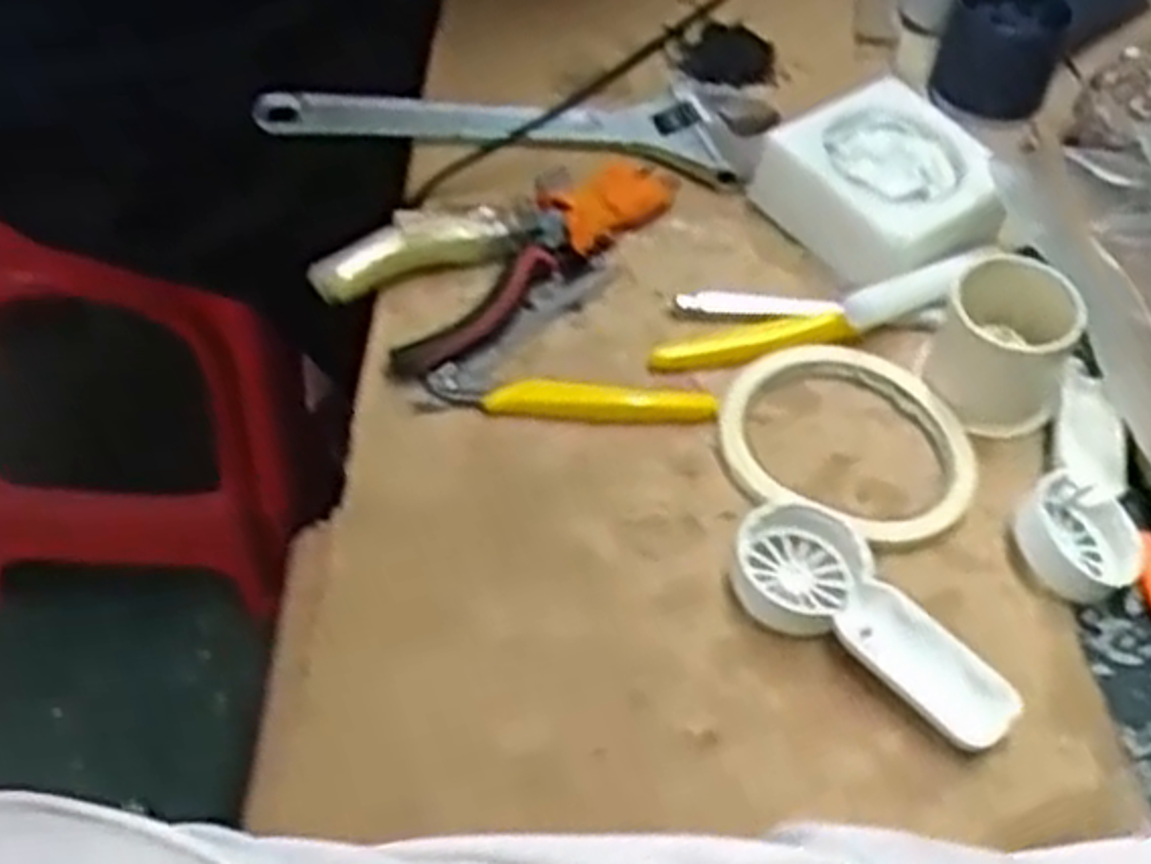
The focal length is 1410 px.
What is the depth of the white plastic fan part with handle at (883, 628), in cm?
50.0
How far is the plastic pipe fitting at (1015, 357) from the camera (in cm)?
55.8
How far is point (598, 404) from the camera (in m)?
0.551
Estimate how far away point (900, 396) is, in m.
0.546
